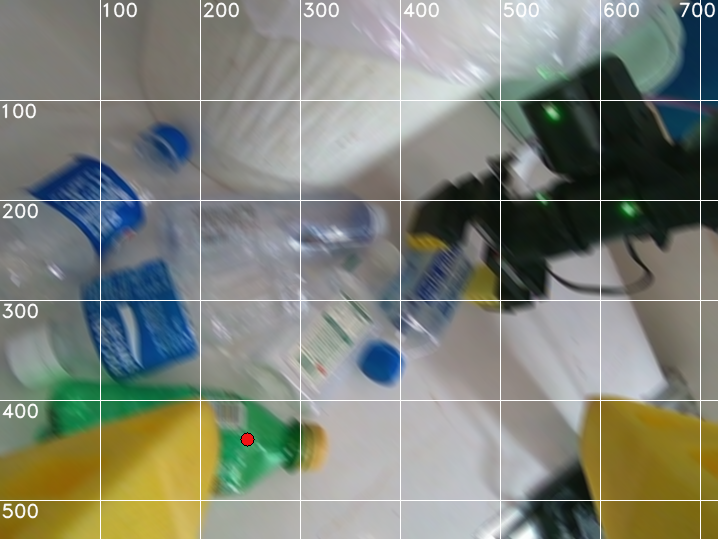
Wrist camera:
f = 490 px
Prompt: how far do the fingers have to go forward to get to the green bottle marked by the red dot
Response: Roughly 131 millimetres

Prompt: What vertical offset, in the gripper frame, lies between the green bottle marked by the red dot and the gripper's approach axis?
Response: 150 millimetres down

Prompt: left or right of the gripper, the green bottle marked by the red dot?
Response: Left

